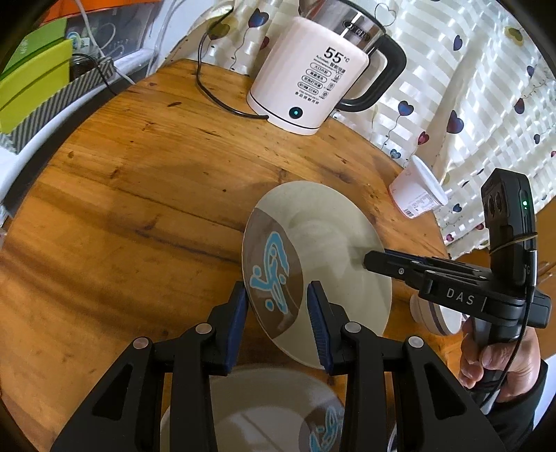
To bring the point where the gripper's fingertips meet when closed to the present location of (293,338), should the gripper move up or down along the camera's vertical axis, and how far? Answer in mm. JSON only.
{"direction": "down", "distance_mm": 27}

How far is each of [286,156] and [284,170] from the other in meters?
0.029

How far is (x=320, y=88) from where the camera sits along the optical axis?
0.823 ft

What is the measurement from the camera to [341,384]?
16.1cm

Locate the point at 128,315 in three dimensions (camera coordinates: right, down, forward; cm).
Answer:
(-10.5, 5.9, 11.7)

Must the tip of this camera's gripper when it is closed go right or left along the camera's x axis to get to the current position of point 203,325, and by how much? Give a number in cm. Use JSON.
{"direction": "left", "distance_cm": 2.9}

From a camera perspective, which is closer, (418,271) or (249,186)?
(418,271)

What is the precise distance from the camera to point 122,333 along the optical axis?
0.109 meters

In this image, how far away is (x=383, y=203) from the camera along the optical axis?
351 millimetres

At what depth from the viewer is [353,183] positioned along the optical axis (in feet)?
1.082

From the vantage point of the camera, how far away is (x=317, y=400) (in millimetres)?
117

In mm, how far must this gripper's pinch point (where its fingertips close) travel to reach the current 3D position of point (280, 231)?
39

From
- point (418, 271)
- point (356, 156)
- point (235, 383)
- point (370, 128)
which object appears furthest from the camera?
point (370, 128)

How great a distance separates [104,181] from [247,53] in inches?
15.24

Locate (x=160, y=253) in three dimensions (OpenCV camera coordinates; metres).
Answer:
(-0.091, 0.016, 0.149)

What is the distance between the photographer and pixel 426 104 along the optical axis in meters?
0.386

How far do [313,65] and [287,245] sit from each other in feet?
0.824

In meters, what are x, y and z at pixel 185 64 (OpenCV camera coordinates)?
(-0.188, -0.348, 0.309)

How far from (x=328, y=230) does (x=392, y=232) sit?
0.210 m

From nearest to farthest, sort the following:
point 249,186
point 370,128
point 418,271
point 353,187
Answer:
point 418,271 < point 249,186 < point 353,187 < point 370,128

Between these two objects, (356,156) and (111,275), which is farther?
(356,156)

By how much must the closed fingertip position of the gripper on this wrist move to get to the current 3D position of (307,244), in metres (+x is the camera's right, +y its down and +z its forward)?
(0.023, -0.026, 0.028)

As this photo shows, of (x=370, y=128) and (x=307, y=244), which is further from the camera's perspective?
(x=370, y=128)

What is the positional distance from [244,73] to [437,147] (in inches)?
21.52

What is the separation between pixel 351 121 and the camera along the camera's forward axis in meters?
0.450

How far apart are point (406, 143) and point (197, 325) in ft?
2.206

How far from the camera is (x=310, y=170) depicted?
11.33 inches
